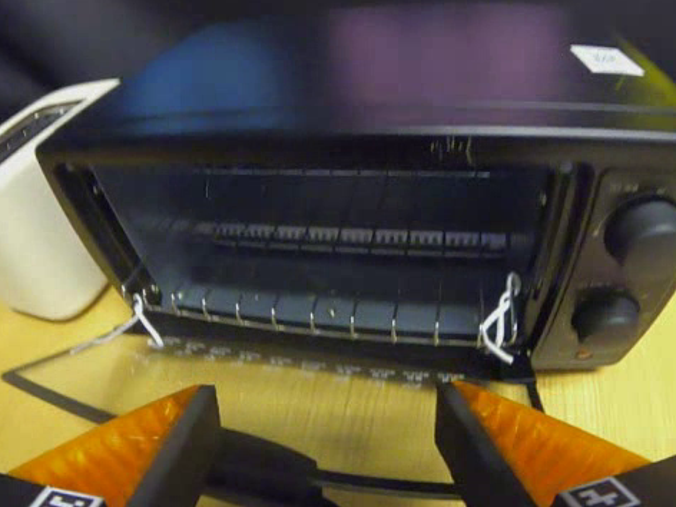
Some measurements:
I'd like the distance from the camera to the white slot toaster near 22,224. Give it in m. 0.295 m.
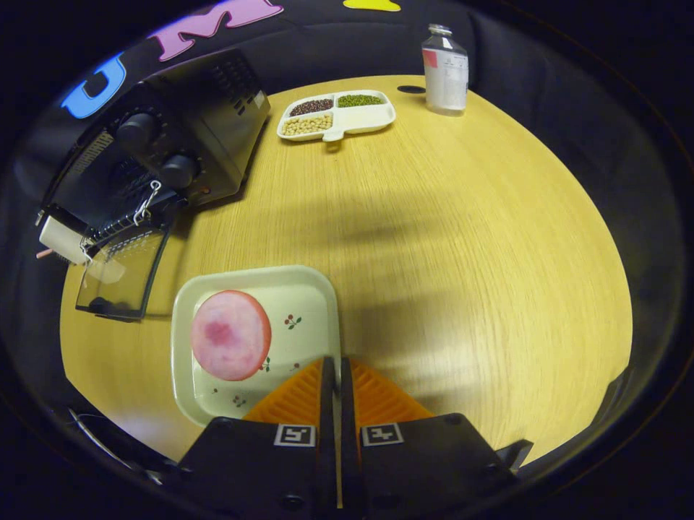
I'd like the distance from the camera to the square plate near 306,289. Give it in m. 0.176 m.
